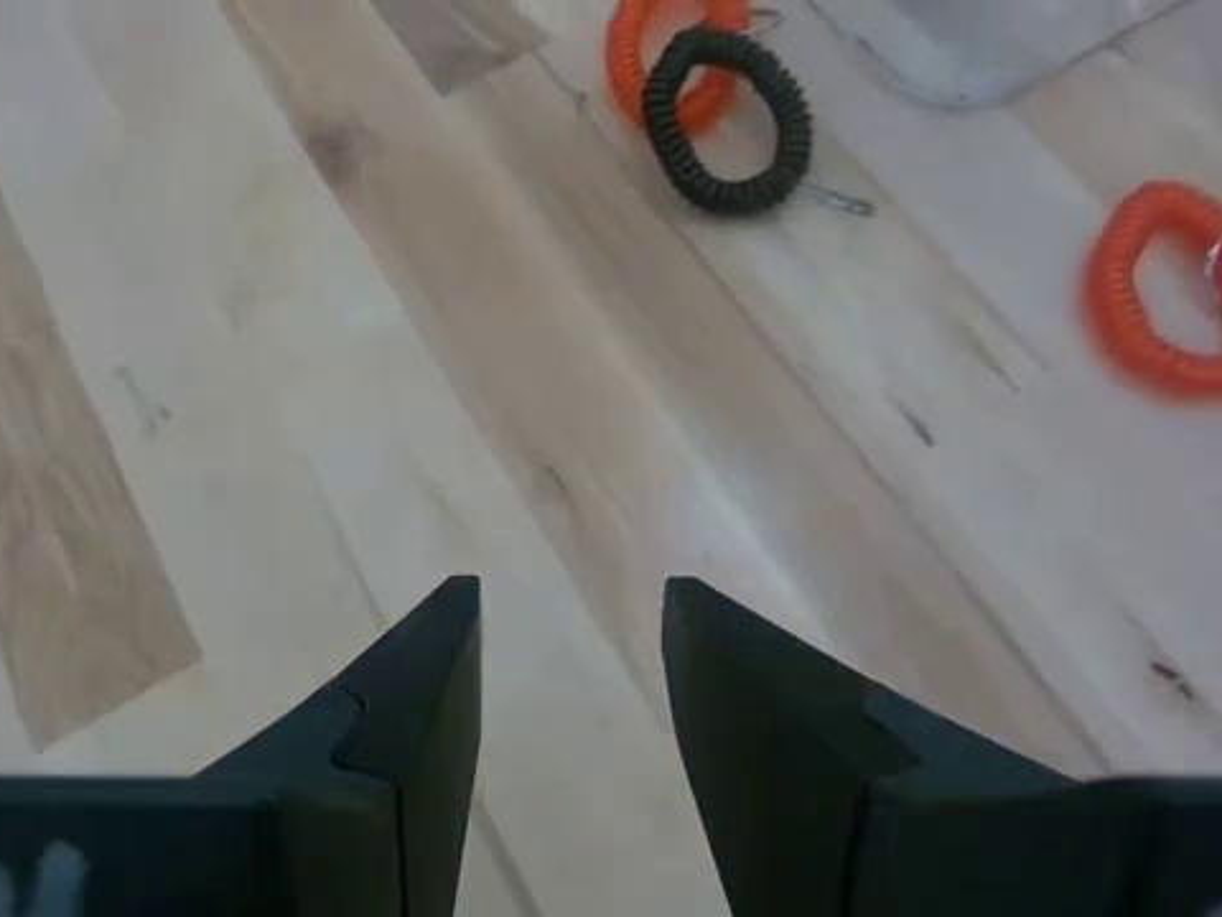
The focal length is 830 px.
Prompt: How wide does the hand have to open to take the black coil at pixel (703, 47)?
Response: Best guess: 5.1 centimetres.

